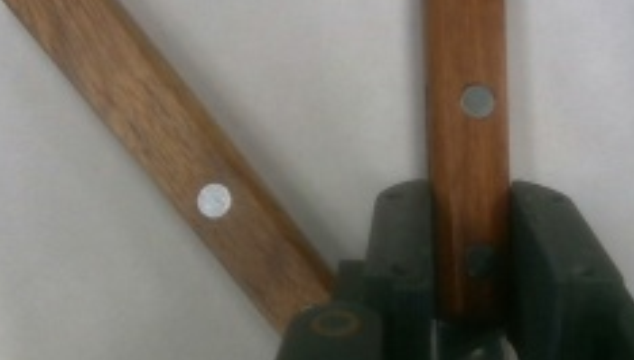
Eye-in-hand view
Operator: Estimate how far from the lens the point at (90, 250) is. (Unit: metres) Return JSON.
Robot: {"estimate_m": 0.119}
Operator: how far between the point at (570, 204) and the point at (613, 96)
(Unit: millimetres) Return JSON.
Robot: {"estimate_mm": 37}
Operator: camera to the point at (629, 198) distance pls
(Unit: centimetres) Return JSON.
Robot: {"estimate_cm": 10.2}
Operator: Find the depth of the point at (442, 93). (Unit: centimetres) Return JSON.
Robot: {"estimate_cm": 8.6}
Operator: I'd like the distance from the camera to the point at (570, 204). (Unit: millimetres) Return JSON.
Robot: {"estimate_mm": 80}
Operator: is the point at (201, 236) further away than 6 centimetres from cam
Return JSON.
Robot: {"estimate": true}
